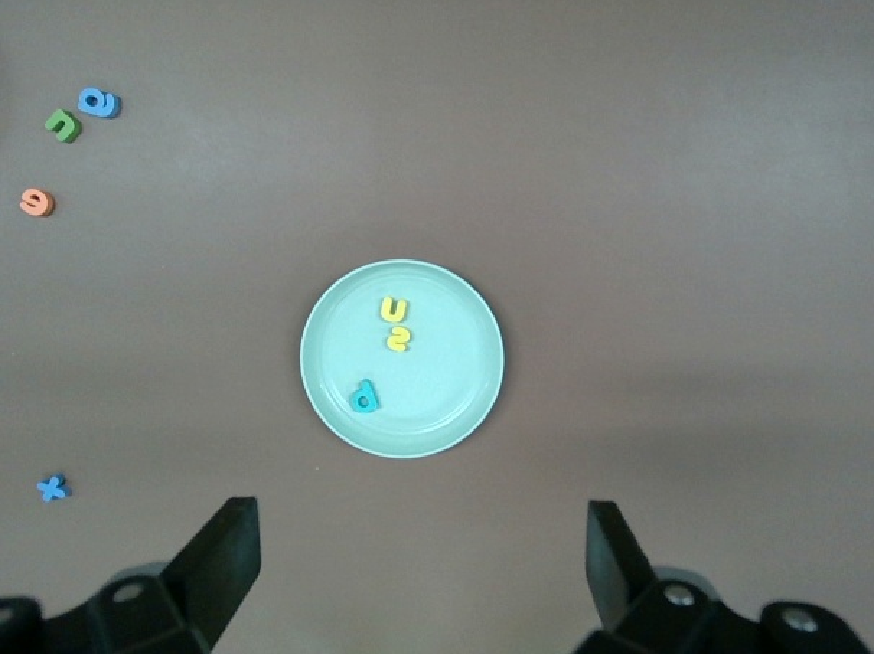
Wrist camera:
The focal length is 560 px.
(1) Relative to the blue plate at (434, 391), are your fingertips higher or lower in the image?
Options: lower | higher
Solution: lower
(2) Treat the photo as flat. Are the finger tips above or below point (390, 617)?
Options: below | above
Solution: above
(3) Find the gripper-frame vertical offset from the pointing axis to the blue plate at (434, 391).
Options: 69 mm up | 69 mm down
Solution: 69 mm down
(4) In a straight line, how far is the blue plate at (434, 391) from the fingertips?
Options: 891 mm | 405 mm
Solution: 405 mm
